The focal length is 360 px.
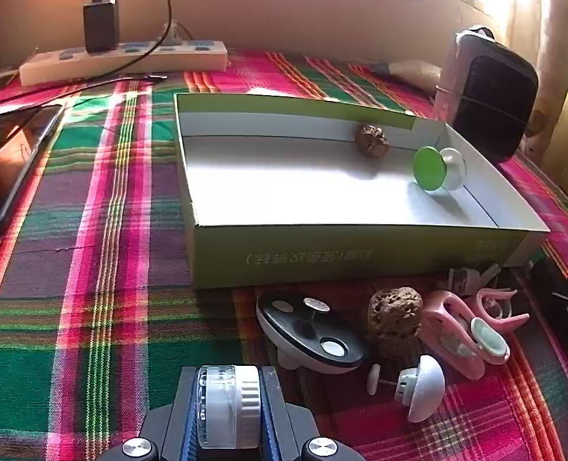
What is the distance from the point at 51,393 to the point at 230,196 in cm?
14.0

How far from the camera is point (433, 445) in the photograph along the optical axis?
0.118 meters

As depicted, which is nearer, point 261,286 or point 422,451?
point 422,451

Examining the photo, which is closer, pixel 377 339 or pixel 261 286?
pixel 377 339

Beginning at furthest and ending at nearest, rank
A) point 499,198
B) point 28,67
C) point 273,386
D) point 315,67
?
point 315,67, point 28,67, point 499,198, point 273,386

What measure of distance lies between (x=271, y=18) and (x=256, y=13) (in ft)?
0.081

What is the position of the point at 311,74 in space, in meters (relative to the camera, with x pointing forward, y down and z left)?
(0.460, -0.214, -0.043)

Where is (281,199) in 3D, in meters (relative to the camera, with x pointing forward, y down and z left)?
(0.212, -0.018, 0.001)

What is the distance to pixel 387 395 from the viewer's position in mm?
132

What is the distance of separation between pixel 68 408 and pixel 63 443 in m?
0.014

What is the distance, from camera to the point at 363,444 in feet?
0.375

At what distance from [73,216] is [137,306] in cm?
7.5

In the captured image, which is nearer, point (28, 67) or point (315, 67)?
point (28, 67)

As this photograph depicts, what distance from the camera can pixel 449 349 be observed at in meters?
0.147

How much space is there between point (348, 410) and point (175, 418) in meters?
0.072

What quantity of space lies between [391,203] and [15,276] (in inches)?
8.90

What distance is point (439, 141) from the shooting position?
1.027ft

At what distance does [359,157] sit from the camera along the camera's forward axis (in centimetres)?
27.4

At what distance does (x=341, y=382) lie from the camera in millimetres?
133

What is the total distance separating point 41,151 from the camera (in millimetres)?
216

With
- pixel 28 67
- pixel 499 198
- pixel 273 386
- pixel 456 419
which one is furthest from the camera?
pixel 28 67

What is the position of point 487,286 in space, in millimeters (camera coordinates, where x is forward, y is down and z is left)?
(191, 28, -123)

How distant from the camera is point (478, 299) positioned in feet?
0.524
